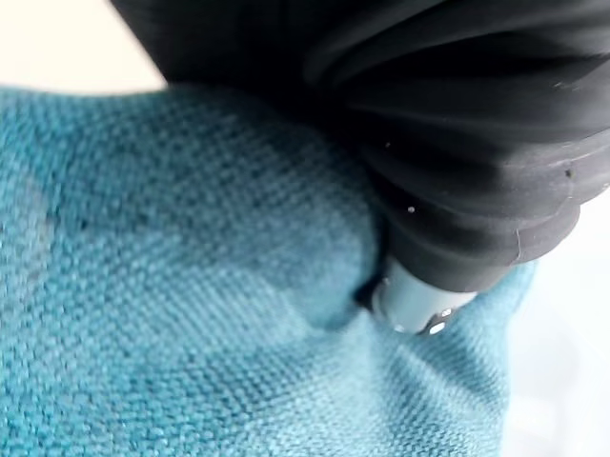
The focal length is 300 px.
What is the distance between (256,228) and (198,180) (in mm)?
17

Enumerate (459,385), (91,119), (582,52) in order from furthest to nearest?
(459,385) → (91,119) → (582,52)

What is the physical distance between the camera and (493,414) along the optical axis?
9.4cm

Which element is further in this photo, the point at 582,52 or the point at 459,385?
the point at 459,385

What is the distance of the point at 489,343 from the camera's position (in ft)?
0.320

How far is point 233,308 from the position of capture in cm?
7.2

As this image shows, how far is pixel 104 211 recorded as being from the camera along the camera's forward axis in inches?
2.56

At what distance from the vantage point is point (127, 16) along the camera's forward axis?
6.1 cm

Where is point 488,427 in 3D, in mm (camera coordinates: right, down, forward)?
(55, 56, 93)

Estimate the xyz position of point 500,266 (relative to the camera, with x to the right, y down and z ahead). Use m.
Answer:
(0.041, 0.004, 0.065)

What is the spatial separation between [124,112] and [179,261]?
0.035m

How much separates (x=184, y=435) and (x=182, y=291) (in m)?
0.031

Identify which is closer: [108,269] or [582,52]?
[582,52]

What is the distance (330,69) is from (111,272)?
0.210ft

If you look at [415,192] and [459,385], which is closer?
[415,192]

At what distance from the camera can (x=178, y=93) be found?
69mm

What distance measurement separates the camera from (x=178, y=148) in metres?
0.068

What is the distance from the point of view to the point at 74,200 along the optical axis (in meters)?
0.064

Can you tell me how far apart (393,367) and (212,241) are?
0.065 meters

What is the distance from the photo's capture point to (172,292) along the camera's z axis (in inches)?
2.70

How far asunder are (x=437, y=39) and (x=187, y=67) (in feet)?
0.179

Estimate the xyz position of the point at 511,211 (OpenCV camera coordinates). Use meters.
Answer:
(0.040, -0.007, 0.060)

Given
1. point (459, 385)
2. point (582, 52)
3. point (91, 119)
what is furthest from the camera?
point (459, 385)
